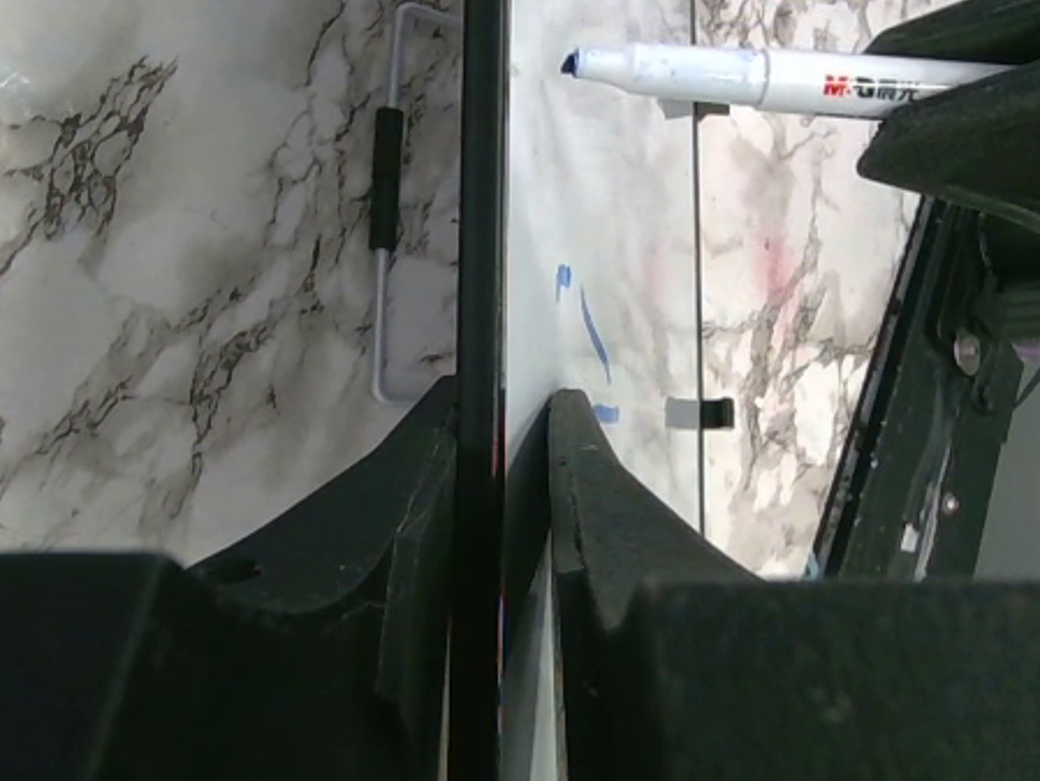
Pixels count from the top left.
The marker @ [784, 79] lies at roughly 139 millimeters from the camera.
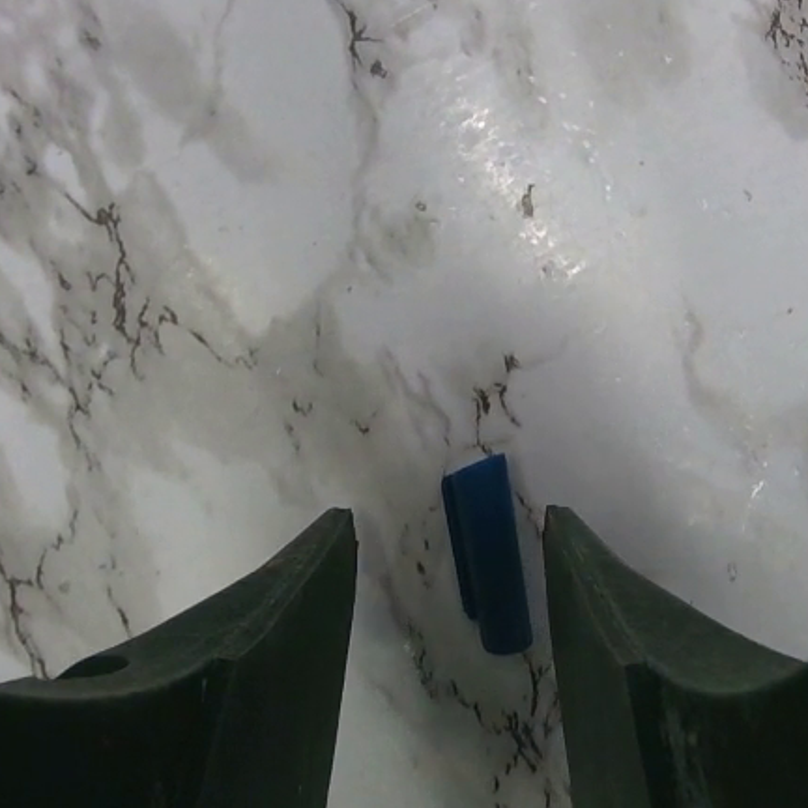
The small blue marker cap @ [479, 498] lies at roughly 153 millimeters from the camera.
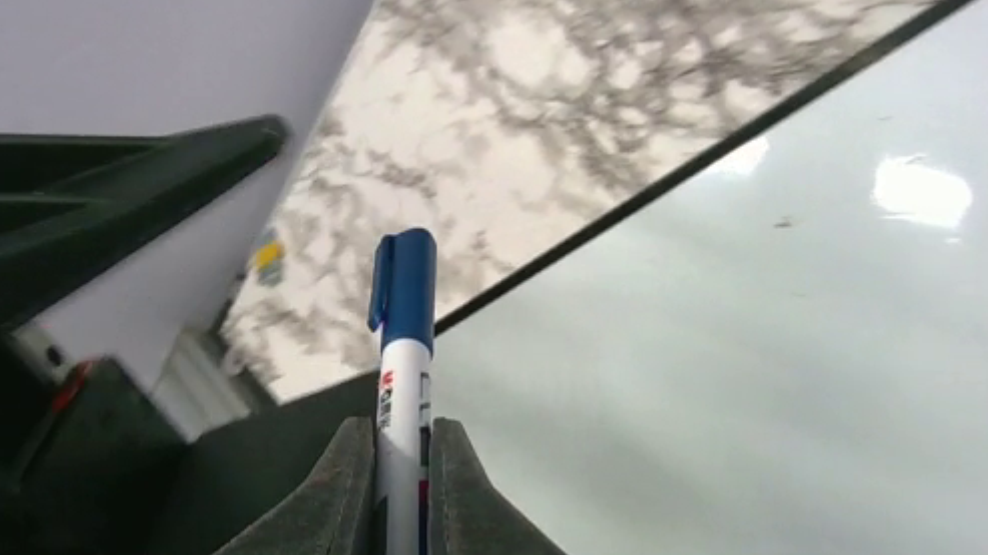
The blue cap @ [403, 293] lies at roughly 168 millimeters from the camera.
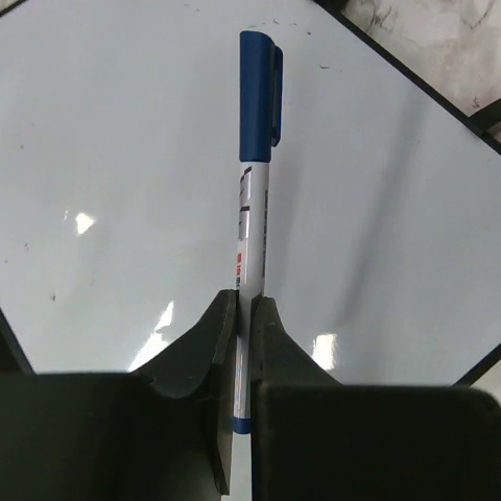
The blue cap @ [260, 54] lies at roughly 130 millimeters from the camera.
